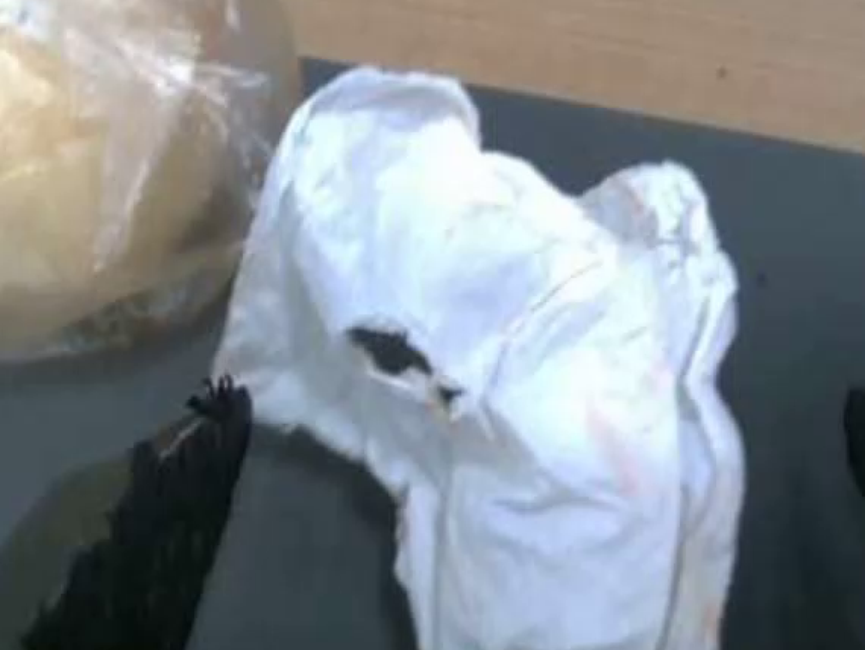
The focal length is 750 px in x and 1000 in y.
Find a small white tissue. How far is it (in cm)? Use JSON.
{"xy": [551, 439], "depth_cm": 8.9}
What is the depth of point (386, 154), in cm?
9.4
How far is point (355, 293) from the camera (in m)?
0.091
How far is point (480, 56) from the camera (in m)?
0.228
